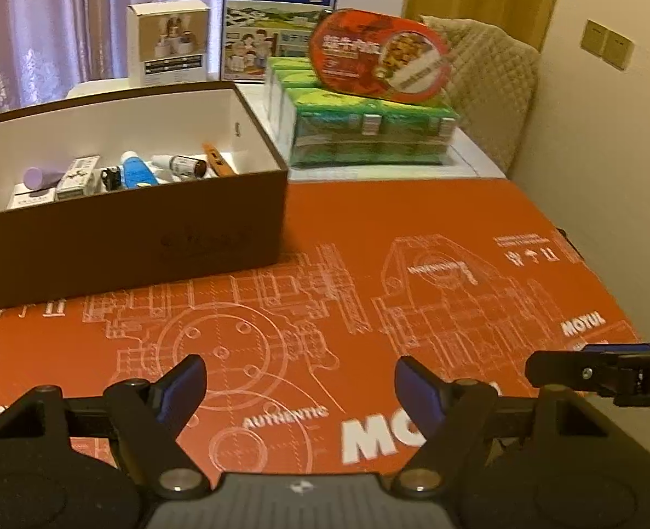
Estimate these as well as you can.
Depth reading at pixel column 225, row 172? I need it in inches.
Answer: About 19.8 inches.
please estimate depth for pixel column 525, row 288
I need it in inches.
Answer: About 18.7 inches.
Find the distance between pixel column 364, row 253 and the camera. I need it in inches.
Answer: About 18.9 inches.
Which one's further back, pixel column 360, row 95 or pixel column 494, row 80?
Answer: Pixel column 494, row 80.
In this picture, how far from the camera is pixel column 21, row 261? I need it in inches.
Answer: About 11.9 inches.
